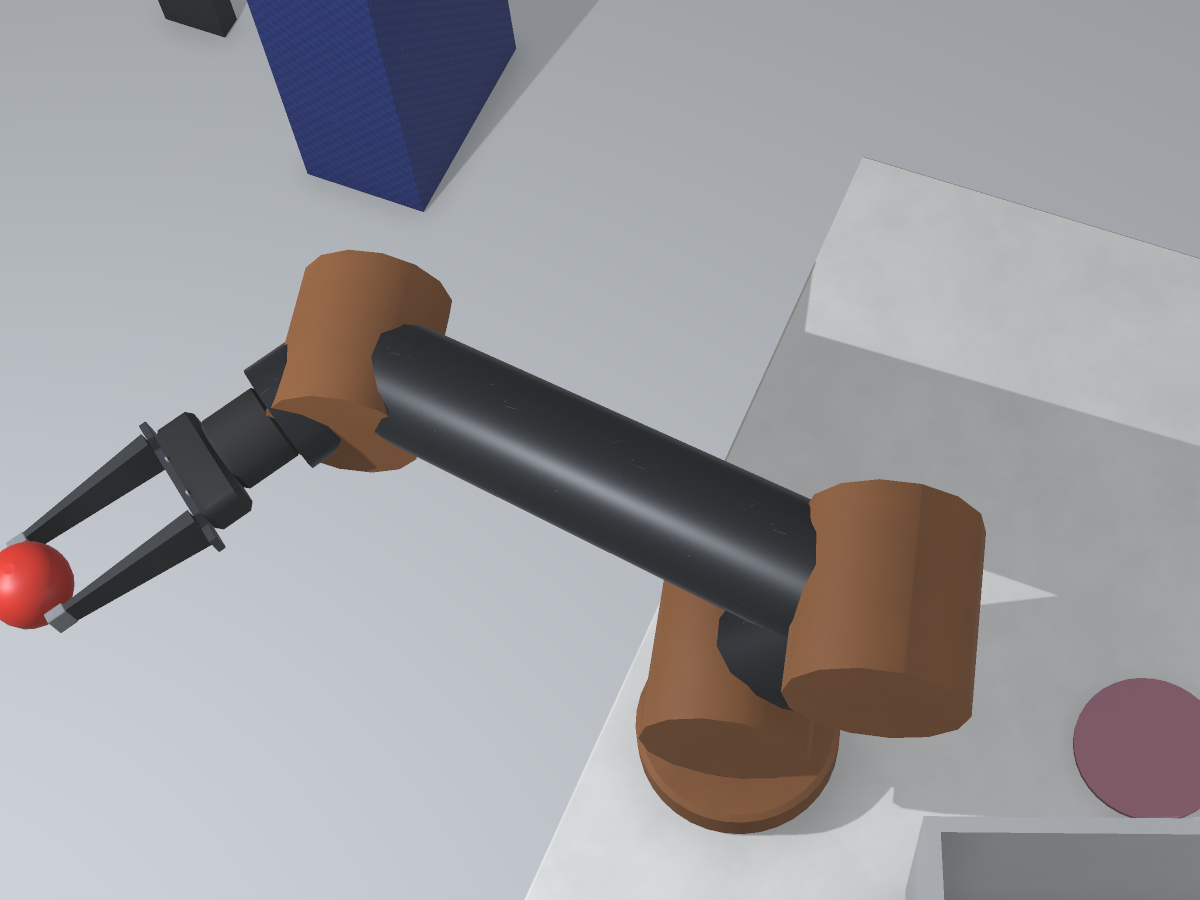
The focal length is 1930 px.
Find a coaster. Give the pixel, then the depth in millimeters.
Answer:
[1141,748], 1345 millimeters

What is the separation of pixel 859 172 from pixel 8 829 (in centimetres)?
119.7

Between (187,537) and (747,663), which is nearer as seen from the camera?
(747,663)

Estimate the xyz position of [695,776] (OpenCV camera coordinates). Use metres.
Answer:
(0.066, 0.225, 1.327)

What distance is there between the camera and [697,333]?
2.346m

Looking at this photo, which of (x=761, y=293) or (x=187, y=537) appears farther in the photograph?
(x=761, y=293)

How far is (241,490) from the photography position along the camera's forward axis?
1.321 meters

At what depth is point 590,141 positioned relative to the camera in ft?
8.180

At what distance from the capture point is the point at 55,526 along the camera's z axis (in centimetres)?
135.5

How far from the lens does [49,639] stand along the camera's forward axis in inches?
87.35

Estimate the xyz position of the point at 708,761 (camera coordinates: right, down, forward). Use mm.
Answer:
(70, 201, 1247)

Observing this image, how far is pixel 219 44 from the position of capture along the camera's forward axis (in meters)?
2.616

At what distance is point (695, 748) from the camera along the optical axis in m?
1.228

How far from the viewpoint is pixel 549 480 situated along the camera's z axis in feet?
3.999

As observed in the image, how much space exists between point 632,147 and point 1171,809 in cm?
136.9

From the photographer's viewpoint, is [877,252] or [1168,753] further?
[877,252]

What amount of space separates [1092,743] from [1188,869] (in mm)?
150

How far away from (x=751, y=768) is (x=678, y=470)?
0.687ft
